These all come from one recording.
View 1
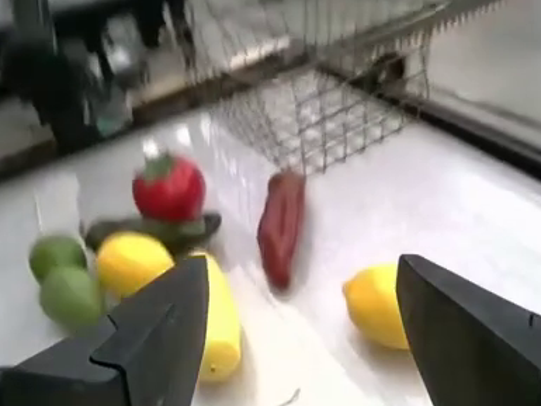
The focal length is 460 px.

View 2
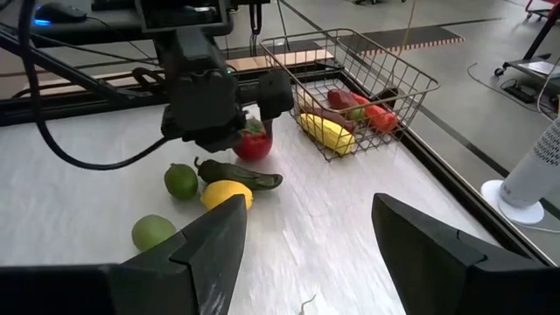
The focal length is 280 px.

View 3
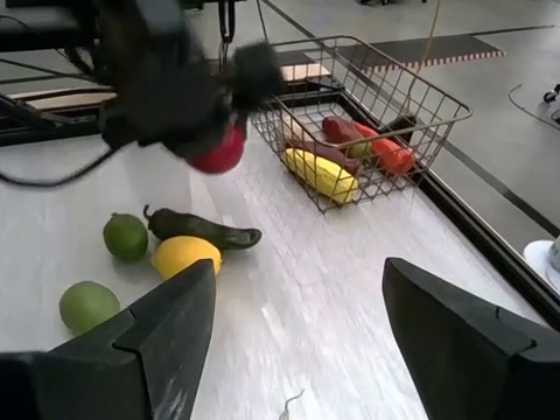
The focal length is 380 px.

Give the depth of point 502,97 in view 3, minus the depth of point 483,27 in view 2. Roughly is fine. -819 millimeters
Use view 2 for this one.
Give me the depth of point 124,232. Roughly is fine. 383 millimeters
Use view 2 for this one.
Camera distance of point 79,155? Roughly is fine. 488 millimeters
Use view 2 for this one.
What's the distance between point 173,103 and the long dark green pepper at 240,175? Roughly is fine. 194 millimeters
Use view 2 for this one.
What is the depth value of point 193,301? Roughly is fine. 60 millimeters
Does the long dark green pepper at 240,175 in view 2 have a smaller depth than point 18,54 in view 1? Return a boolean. true
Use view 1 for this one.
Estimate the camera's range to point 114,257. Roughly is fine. 360 millimeters
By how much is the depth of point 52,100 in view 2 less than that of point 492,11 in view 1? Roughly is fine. 2492 millimeters
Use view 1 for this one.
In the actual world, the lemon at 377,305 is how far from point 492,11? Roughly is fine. 3419 millimeters
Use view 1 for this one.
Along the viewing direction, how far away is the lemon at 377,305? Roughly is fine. 277 millimeters
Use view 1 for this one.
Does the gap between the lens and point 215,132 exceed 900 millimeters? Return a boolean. false
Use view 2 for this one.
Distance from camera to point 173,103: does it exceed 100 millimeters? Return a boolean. true
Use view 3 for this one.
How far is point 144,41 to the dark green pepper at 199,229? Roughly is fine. 227 millimeters
